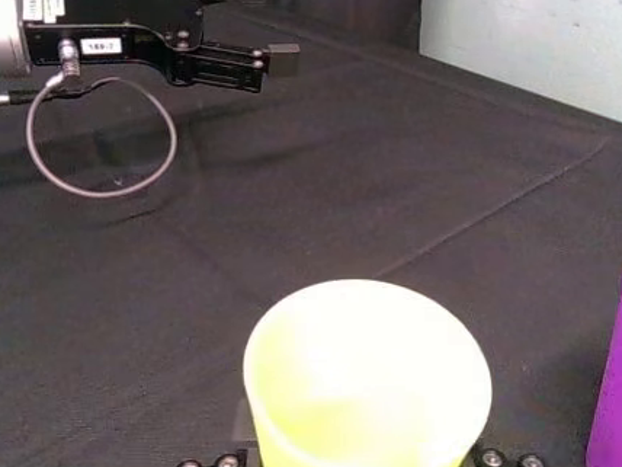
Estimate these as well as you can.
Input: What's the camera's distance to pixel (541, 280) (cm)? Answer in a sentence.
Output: The distance between the lens and pixel (541, 280) is 29.9 centimetres.
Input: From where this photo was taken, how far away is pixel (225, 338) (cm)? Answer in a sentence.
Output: The camera sees pixel (225, 338) at a depth of 26.8 centimetres.
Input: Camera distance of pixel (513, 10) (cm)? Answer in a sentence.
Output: In this image, the depth of pixel (513, 10) is roughly 79.3 centimetres.
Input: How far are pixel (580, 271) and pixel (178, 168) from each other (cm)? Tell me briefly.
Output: Straight-line distance, pixel (580, 271) to pixel (178, 168): 26.8 centimetres.
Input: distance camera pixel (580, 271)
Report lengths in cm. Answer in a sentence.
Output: In camera coordinates, pixel (580, 271) has a depth of 30.4 centimetres.
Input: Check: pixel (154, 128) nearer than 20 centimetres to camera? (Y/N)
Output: N
